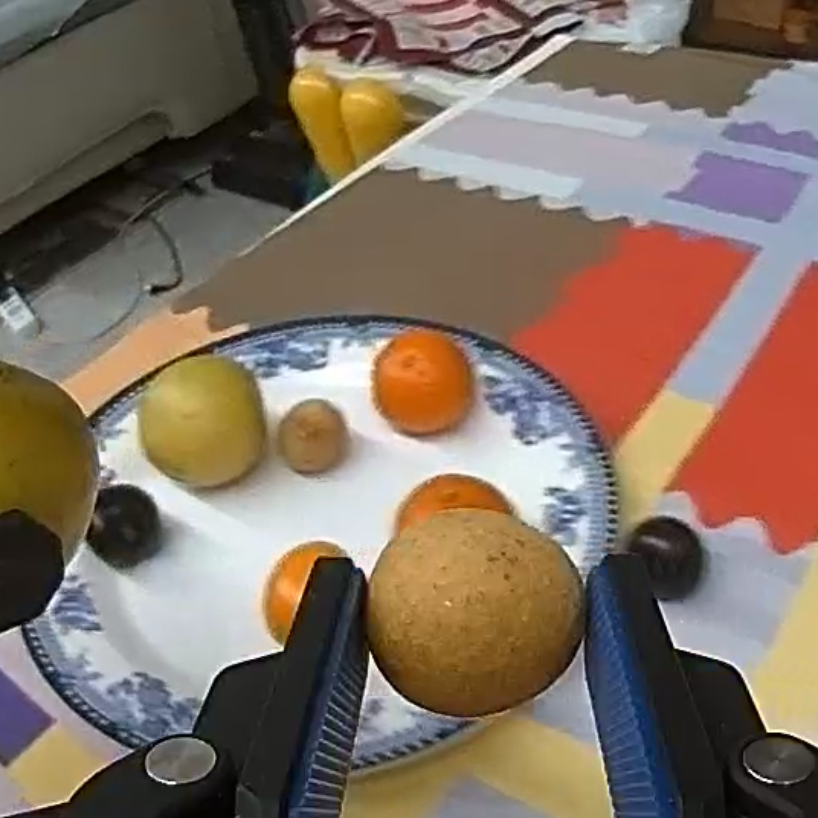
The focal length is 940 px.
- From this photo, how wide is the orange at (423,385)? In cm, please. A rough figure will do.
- It measures about 4 centimetres.
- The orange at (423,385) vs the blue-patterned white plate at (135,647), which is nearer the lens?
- The blue-patterned white plate, I think.
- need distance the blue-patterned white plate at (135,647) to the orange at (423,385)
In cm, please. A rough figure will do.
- Roughly 14 centimetres.
